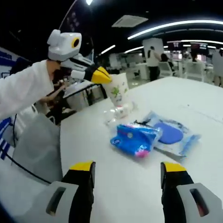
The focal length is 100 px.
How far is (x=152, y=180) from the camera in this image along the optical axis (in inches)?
6.62

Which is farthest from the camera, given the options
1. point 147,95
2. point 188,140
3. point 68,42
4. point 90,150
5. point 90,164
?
point 147,95

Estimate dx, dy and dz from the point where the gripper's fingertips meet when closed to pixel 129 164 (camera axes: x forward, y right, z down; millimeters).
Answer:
(107, 14, 79)

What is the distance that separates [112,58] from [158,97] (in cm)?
484.8

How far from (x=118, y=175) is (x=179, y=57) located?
148.45 inches

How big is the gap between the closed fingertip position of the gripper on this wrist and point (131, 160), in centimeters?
14.0

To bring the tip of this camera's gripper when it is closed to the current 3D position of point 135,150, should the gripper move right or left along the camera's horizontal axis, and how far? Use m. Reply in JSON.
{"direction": "right", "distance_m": 0.032}

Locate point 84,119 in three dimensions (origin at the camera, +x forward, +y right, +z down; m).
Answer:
(0.544, -0.155, 0.042)

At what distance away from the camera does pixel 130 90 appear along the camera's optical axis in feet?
2.56

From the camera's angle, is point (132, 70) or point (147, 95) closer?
point (147, 95)

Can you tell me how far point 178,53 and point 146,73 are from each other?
1.57 meters

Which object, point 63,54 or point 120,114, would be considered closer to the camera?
point 63,54

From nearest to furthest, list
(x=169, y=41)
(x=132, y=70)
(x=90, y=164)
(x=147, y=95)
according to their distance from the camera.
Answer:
1. (x=90, y=164)
2. (x=147, y=95)
3. (x=169, y=41)
4. (x=132, y=70)

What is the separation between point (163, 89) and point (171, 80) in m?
0.30

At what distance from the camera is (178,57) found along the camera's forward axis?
7.991 ft

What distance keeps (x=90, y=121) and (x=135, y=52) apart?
4803 mm

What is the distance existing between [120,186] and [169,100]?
0.47m

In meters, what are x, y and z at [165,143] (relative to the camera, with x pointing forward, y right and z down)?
(0.236, 0.152, 0.090)

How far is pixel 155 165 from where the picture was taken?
0.20 meters

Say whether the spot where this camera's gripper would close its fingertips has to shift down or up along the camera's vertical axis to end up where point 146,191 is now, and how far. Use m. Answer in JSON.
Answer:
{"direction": "down", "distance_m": 0.111}

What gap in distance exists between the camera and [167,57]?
2.10 metres

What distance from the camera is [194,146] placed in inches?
7.60

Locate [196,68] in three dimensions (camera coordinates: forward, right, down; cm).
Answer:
(136.7, 178.1, -99.3)

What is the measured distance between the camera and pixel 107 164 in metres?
0.25

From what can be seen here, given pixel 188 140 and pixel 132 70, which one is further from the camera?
pixel 132 70

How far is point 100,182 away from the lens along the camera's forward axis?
0.664 ft

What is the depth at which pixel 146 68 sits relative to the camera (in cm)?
343.8
